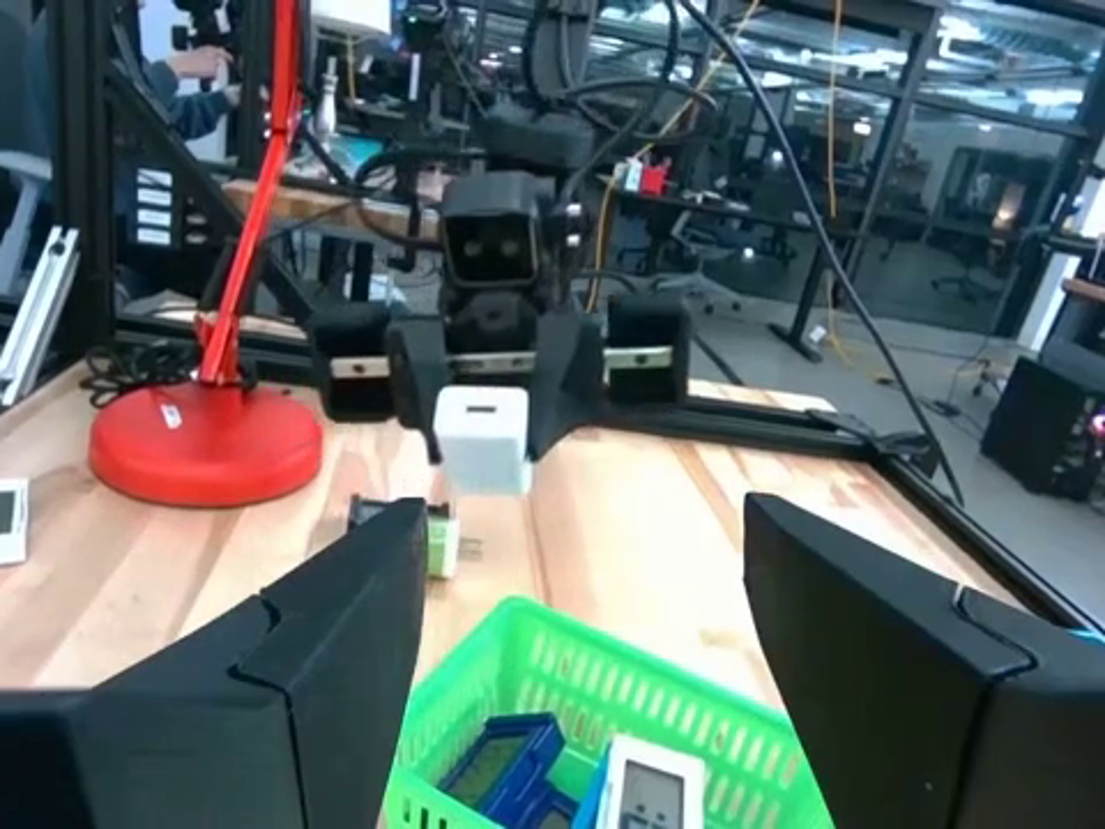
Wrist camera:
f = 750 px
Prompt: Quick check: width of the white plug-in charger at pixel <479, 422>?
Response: About 3.4cm across.

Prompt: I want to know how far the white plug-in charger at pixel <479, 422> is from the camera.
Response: The camera is 29.1cm from the white plug-in charger at pixel <479, 422>.

